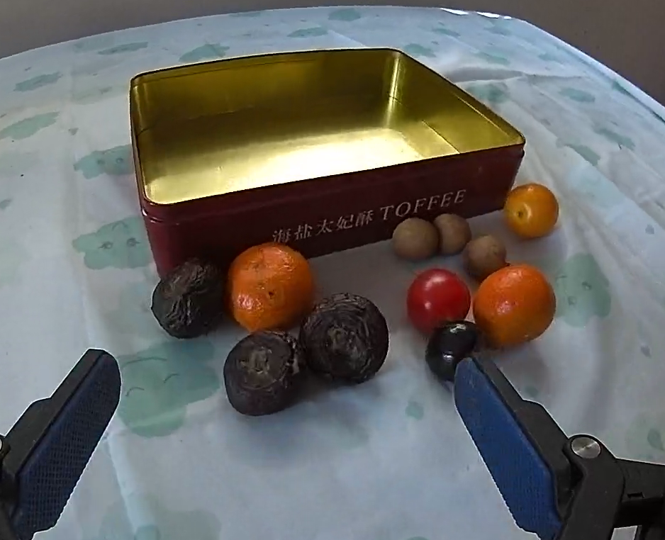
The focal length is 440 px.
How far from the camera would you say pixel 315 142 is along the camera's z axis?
320mm

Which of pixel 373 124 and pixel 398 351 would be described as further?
pixel 373 124

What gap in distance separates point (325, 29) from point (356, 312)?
51.1 centimetres

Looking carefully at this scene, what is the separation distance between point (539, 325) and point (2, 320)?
268 millimetres

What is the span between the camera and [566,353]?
0.203 metres

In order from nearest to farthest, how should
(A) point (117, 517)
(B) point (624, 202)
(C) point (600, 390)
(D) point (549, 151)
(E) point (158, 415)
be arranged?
(A) point (117, 517) → (E) point (158, 415) → (C) point (600, 390) → (B) point (624, 202) → (D) point (549, 151)

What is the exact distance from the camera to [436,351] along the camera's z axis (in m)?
0.184

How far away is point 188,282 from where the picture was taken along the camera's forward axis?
0.177 metres

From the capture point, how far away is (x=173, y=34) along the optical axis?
498mm

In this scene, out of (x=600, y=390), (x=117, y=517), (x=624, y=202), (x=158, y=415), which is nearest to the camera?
(x=117, y=517)

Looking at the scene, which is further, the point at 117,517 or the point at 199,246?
the point at 199,246

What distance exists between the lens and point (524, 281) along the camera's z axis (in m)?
0.188

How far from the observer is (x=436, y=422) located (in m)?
0.175

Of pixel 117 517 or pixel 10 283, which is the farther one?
pixel 10 283

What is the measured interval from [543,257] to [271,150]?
0.665 feet

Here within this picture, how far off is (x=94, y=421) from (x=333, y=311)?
0.108 metres

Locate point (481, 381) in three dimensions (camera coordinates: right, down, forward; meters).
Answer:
(0.036, 0.027, 0.099)

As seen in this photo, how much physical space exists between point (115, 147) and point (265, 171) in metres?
0.124

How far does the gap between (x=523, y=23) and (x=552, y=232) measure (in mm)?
678

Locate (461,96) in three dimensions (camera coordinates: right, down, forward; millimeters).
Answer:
(101, -130, 303)

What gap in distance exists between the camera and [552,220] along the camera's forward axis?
0.823 ft

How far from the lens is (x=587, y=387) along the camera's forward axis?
190mm

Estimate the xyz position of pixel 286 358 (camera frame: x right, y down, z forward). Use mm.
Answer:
(-17, 34, 165)
